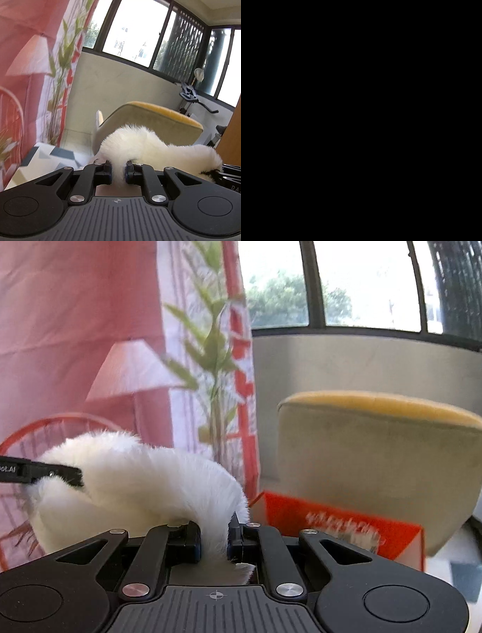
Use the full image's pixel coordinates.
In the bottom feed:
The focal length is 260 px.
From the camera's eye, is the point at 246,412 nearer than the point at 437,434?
No

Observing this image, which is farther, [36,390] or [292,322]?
[292,322]

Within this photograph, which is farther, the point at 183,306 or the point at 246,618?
the point at 183,306

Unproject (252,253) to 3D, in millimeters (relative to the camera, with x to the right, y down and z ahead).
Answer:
(127, -1355, 1583)

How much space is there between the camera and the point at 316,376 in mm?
1552

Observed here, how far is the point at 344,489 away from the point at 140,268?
25.71 inches

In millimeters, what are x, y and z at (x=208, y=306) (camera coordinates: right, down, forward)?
(-87, -389, 704)

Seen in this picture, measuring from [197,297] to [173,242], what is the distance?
0.597ft

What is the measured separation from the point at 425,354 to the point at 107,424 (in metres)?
1.62

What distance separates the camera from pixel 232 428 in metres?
0.86

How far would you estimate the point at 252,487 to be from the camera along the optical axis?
1.00 m

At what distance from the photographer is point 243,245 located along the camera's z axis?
1.58 m

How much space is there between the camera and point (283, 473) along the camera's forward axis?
1.777 ft

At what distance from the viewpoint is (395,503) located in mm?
392

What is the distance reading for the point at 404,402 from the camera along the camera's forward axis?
12.67 inches

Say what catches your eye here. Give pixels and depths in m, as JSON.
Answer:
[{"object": "orange box", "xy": [337, 522], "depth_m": 0.406}, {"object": "cloth", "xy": [142, 477], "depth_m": 0.120}, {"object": "pink curtain", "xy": [50, 329], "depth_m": 0.366}]

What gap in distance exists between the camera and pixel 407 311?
4.210ft

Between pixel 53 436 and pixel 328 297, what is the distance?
5.596ft
